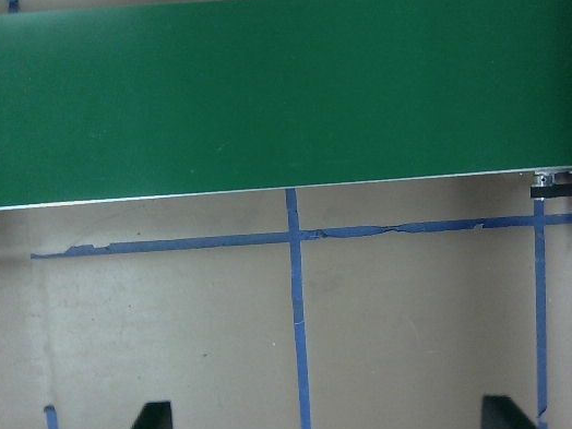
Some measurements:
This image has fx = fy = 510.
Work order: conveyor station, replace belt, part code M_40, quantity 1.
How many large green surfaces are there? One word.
One
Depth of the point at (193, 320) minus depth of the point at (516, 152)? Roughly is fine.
~8 centimeters
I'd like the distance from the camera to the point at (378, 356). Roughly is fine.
~50 centimeters
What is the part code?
M_40
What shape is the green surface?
A long, flat rectangle
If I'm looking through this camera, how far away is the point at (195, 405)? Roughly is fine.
~50 centimeters
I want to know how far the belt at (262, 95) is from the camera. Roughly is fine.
~40 centimeters
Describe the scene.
A flat, dark green surface with a pale edge stretches across the upper part of the view. Below it is a plain beige-brown surface marked with lines of blue tape, some of it torn. Small dark parts show at the bottom edge, and a metal and black fitting is at the right.
